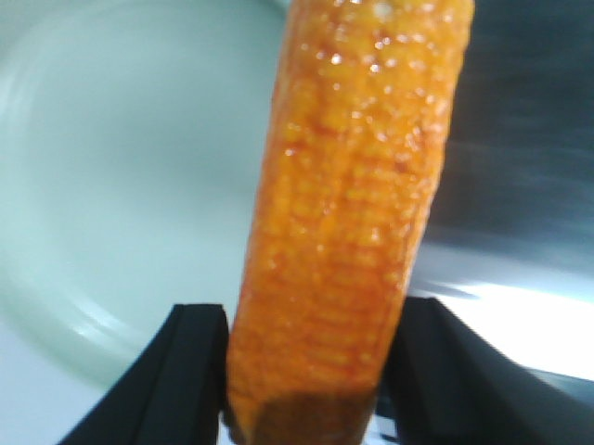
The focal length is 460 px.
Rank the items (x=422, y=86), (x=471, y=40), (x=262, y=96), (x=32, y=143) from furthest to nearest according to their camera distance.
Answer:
(x=32, y=143) > (x=262, y=96) > (x=471, y=40) > (x=422, y=86)

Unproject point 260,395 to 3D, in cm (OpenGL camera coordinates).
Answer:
(-0.7, -3.7, -9.3)

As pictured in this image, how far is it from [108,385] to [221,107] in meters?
0.135

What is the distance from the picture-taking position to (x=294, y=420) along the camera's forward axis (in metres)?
0.092

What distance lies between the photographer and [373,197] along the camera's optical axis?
0.285ft

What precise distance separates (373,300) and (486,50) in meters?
0.102

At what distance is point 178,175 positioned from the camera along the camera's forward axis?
0.210 meters

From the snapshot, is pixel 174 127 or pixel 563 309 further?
pixel 174 127

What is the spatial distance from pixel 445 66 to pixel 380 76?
0.045ft

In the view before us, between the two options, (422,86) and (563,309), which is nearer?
(422,86)

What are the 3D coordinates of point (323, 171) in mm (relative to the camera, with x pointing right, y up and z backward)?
(6, 8, -86)

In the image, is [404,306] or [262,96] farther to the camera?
[262,96]

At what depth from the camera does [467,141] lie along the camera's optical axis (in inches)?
6.04

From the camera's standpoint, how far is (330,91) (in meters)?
0.084

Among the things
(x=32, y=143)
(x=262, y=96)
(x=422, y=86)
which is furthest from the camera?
(x=32, y=143)

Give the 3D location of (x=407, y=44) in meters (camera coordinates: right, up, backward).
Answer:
(0.021, 0.030, -0.084)

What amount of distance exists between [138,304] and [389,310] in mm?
162

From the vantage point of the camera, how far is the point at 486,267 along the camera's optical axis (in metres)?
0.157

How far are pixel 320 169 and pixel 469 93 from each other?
0.293ft

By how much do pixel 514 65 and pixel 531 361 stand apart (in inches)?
3.90

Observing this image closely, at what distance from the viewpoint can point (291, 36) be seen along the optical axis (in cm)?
8.8

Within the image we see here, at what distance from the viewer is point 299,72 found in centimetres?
8.6

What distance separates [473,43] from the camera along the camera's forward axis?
0.149 metres
